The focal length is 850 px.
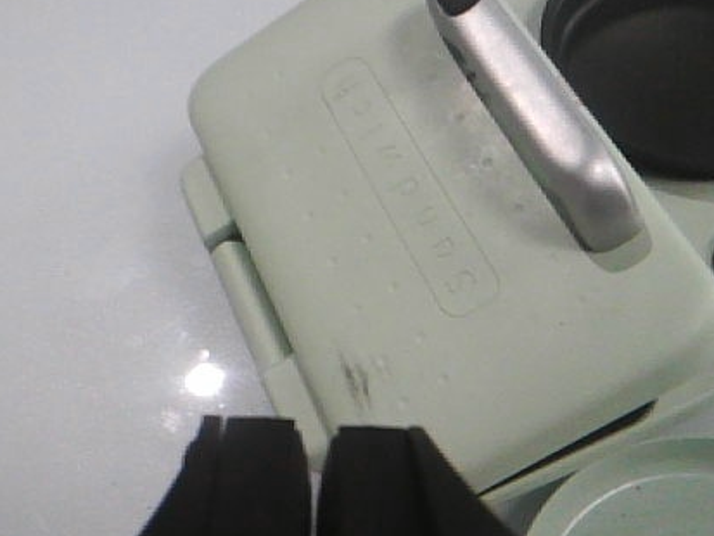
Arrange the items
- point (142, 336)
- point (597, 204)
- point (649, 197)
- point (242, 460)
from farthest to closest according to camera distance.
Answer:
point (142, 336)
point (649, 197)
point (597, 204)
point (242, 460)

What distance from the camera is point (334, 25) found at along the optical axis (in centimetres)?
42.5

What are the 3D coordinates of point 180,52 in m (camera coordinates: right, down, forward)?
(-0.126, -0.153, 0.604)

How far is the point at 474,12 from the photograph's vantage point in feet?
1.16

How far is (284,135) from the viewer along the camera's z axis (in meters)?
0.41

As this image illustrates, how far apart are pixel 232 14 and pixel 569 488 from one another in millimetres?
404

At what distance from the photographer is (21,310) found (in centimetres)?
51.6

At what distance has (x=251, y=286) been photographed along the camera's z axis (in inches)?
16.34

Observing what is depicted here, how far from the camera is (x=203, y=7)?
2.038 ft

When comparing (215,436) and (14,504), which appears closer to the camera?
(215,436)

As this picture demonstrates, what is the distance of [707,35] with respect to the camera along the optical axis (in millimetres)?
478

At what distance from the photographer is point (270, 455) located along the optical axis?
4.09 inches

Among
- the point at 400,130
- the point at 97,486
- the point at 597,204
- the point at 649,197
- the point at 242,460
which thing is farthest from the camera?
the point at 97,486

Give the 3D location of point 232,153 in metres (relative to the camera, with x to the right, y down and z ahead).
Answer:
(-0.062, -0.057, 0.423)

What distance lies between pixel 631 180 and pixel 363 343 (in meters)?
0.13

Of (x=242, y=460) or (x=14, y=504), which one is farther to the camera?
(x=14, y=504)

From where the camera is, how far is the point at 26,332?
19.98 inches

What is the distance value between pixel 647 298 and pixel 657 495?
0.436 ft

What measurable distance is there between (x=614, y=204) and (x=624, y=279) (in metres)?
0.03

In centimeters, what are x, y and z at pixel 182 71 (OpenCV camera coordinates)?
(-12.3, -13.8, 59.5)

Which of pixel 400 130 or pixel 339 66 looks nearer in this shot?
pixel 400 130

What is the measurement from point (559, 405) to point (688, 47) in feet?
0.82

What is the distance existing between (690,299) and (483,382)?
0.08 meters
